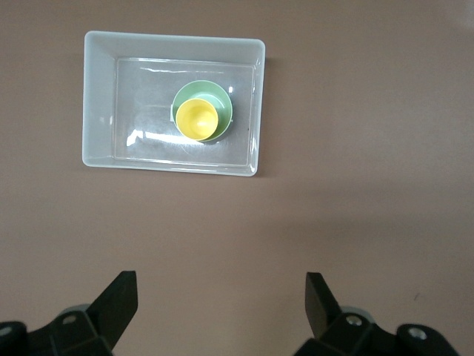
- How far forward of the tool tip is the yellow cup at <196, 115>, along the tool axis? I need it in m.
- about 0.379 meters
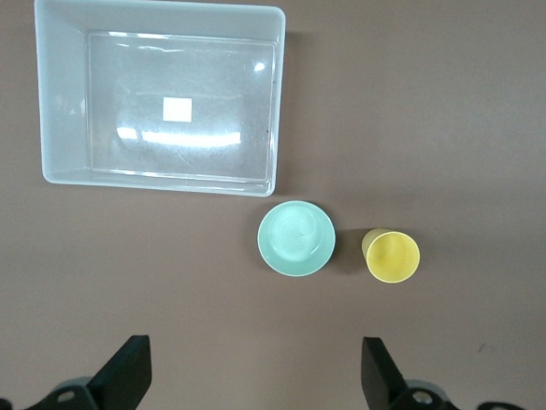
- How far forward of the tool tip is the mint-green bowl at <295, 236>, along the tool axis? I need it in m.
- about 0.440 meters
